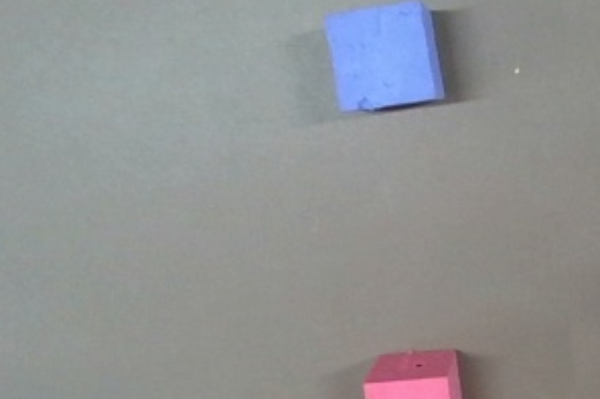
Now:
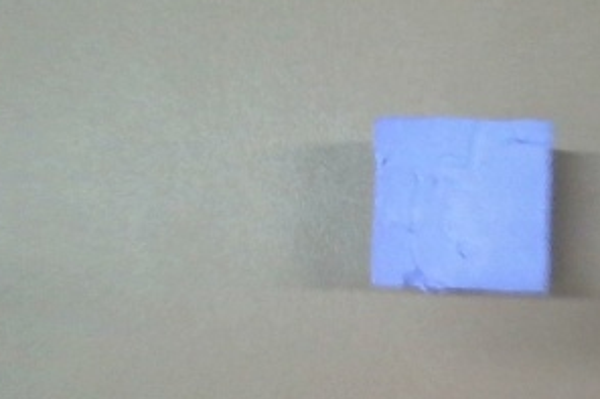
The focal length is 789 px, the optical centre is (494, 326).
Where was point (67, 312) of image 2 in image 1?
[174, 165]
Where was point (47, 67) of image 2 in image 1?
[128, 17]
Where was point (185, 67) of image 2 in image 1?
[208, 1]
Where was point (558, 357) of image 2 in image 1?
[465, 139]
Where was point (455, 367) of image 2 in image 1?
[405, 156]
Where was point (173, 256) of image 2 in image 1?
[227, 119]
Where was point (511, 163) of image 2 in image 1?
[403, 27]
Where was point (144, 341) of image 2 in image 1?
[222, 174]
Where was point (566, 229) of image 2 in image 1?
[455, 59]
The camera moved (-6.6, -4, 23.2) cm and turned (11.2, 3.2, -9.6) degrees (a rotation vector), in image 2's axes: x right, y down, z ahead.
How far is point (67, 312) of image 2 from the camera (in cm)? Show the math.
Match in image 1: (174, 165)
Lens distortion: small
Without the rotation = (174, 165) rotated by (-11.2, -3.2, 9.6) degrees = (150, 265)
Disparity in x = 150 - 67 = 83 px
Pixels from centre = 150 - 494 = -344 px
Depth = (focal length · move right - pixels from centre · move ahead) / disparity = (789 · (-6.6) - (-344) · 23.2) / 83 = (-5207.4 - (-7980.8)) / 83 = 2773.4 / 83 = 33.4 cm
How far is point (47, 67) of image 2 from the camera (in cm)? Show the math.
Match in image 1: (128, 17)
Lens distortion: small
Without the rotation = (128, 17) rotated by (-11.2, -3.2, 9.6) degrees = (141, 121)
Disparity in x = 141 - 47 = 94 px
Pixels from centre = 141 - 494 = -353 px
Depth = (focal length · move right - pixels from centre · move ahead) / disparity = (789 · (-6.6) - (-353) · 23.2) / 94 = (-5207.4 - (-8189.6)) / 94 = 2982.2 / 94 = 31.7 cm
